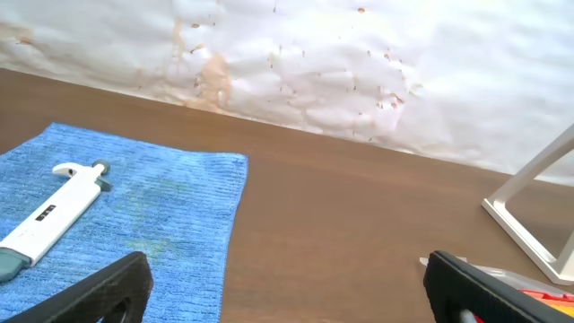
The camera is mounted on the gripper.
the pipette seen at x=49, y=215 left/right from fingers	8.9 in left.
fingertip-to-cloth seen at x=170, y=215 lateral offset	5.4 in left.
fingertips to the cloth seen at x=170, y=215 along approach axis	7.5 in.
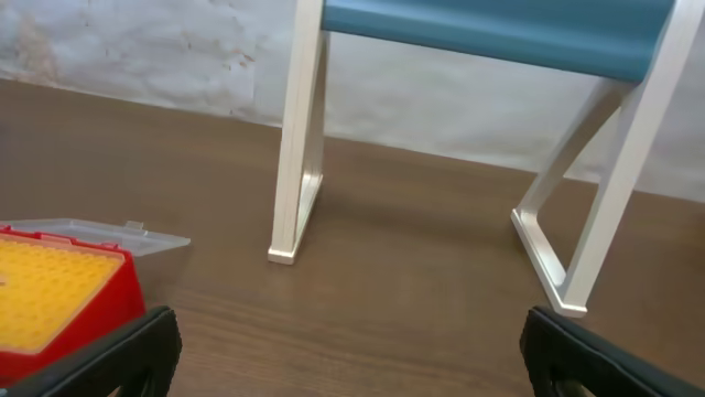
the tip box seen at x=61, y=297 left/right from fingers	7.2 in left.
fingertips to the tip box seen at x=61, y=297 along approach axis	3.6 in.
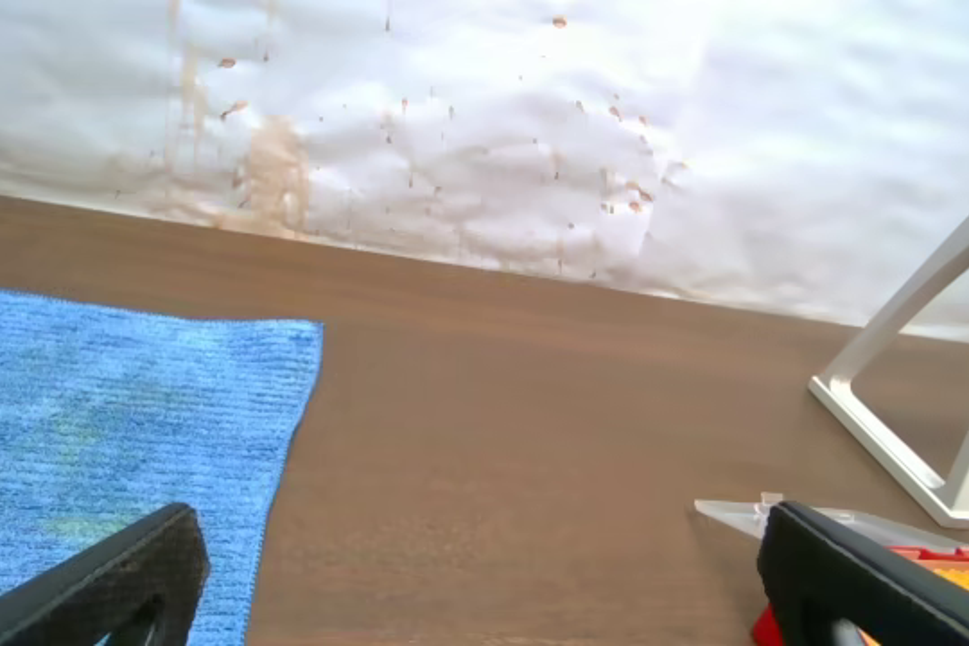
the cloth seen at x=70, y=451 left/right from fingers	8.7 in left.
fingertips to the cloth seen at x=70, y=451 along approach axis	6.2 in.
